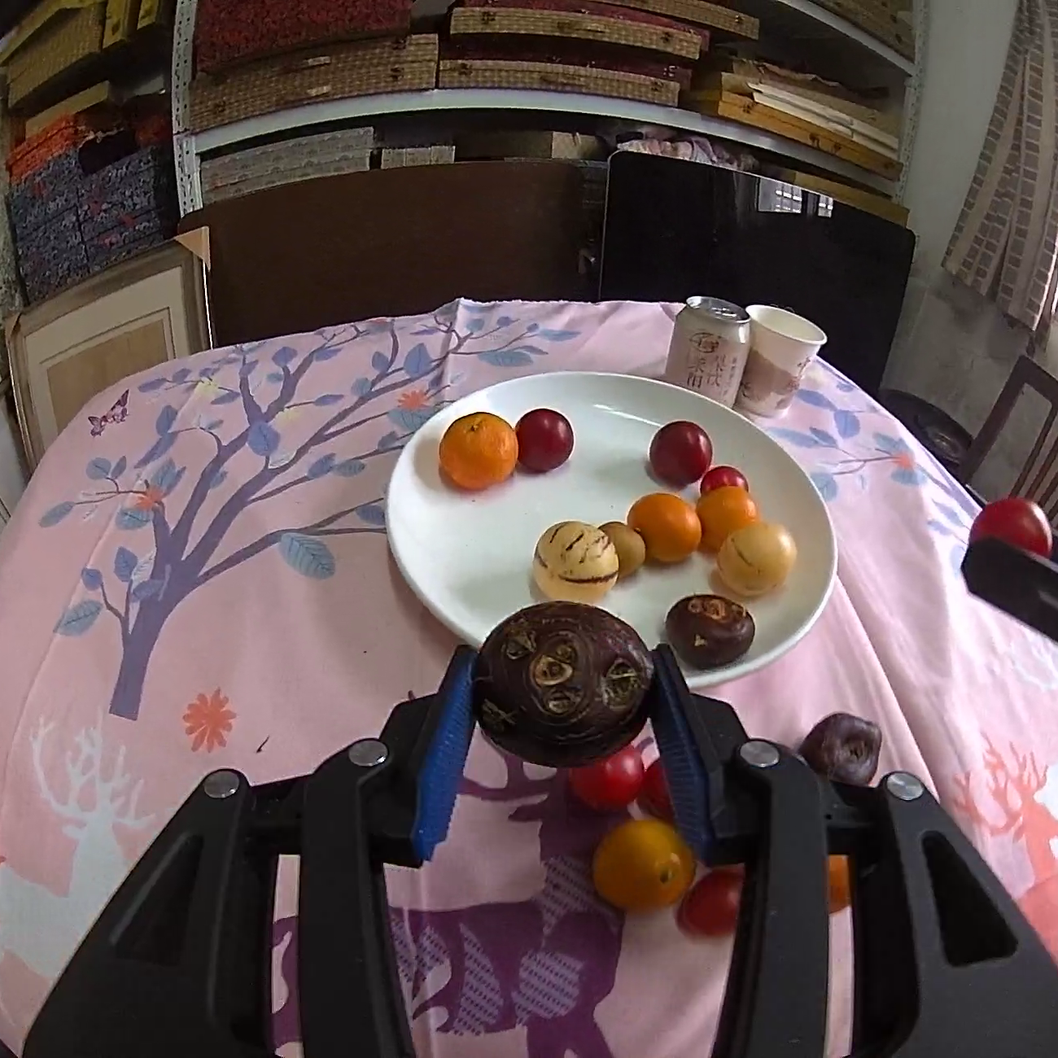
In camera coordinates, the drink can at [711, 328] has a depth of 0.349 m.
The large orange at [480, 449] has a width of 0.046 m.
The span of the dark brown fruit at [561, 674] from edge to edge is 0.038 m.
Along the camera's viewing axis, the large orange at [480, 449] is 0.279 m out.
Comparing the white plate with the dark brown fruit at [561, 674], the object at greater depth is the white plate.
